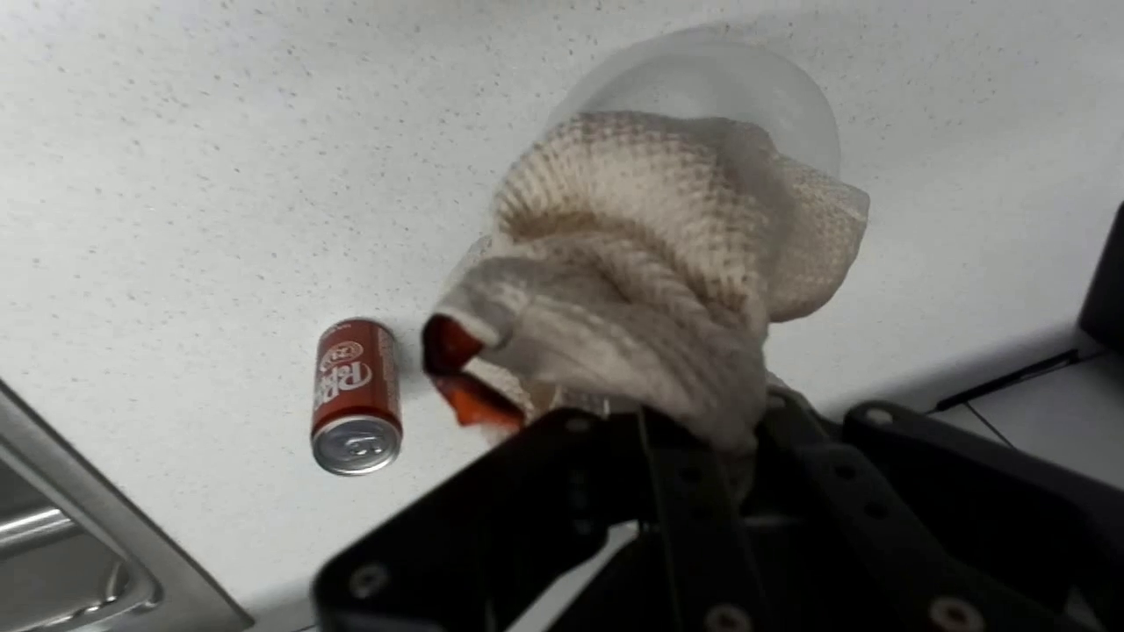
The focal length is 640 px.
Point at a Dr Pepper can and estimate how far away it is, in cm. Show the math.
Location: (356, 395)
Opposite edges: (313, 396), (399, 396)
Size in the image = 399 − 313 = 86 px
Real size ≈ 5.3 cm
Depth = focal length × real size ÷ size in the image = 640 × 5.3 ÷ 86 = 39.4 cm
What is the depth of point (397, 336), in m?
0.488
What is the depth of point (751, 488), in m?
0.128
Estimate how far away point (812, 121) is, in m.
0.378
